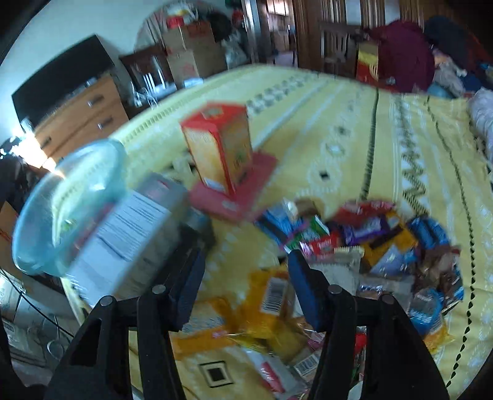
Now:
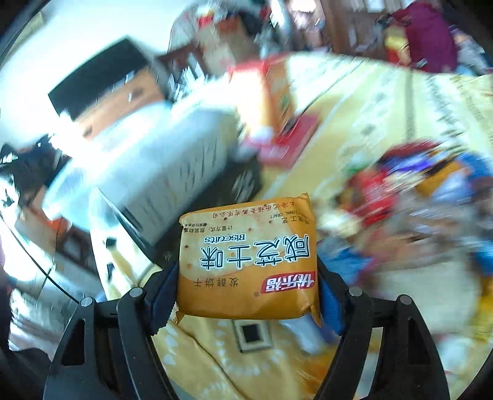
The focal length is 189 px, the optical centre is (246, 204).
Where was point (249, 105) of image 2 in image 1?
[203, 158]
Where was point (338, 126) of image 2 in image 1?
[294, 168]
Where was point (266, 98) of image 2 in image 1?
[220, 155]
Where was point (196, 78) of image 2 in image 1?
[156, 85]
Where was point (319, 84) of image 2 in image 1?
[280, 110]
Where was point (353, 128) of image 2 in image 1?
[310, 171]
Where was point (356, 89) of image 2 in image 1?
[318, 119]
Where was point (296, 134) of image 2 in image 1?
[249, 183]
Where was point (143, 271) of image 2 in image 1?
hidden
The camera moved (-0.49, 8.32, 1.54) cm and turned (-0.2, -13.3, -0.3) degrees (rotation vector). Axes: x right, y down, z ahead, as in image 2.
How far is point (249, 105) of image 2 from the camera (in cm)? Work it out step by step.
Same point in image 1: (203, 158)
Lens distortion: too large to triangulate
Estimated depth ~ 26.7 cm
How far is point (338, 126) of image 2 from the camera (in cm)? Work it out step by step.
Same point in image 1: (294, 168)
Lens distortion: too large to triangulate
Estimated depth ~ 30.4 cm
